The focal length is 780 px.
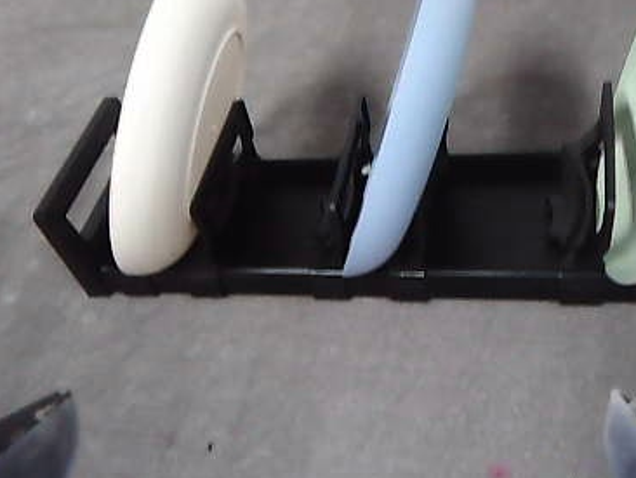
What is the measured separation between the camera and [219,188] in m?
0.508

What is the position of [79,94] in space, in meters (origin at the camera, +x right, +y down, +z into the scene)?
(-0.209, -0.126, 0.705)

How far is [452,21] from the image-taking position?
1.151 ft

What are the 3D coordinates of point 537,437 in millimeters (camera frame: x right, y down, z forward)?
(113, 102, 396)

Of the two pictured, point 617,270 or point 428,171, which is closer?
point 428,171

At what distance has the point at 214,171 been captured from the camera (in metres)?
0.489

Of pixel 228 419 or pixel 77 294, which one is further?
pixel 77 294

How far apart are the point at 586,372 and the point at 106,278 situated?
307 millimetres

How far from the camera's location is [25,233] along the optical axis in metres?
0.597

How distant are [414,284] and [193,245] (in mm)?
149

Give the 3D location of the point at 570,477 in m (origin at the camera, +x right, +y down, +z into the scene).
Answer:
(0.124, 0.117, 0.378)

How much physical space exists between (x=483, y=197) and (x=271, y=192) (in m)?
0.149

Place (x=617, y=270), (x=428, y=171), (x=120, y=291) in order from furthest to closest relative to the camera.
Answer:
(x=120, y=291), (x=617, y=270), (x=428, y=171)

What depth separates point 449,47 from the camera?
1.150 feet

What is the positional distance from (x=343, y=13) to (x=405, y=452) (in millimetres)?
430

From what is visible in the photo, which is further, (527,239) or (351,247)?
(527,239)

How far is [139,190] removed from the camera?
40.3 centimetres

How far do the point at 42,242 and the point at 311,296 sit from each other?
220 mm

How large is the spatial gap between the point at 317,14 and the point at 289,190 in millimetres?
227

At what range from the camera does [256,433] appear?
1.427ft

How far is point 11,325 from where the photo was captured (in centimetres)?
53.6

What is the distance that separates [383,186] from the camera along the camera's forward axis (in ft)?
1.207

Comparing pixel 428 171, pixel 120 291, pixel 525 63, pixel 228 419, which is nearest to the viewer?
pixel 428 171
